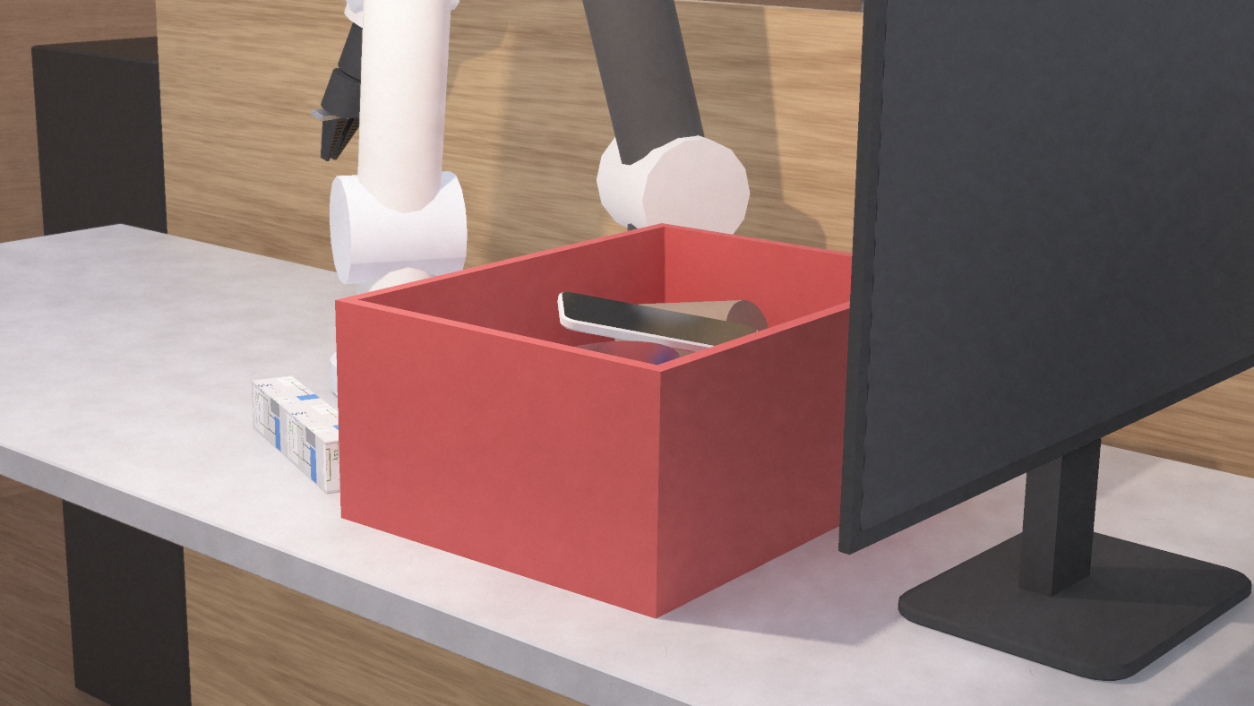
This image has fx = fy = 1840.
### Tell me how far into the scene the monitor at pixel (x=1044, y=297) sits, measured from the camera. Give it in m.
1.14

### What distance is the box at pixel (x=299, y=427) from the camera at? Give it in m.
1.49

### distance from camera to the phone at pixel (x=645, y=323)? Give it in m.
1.40

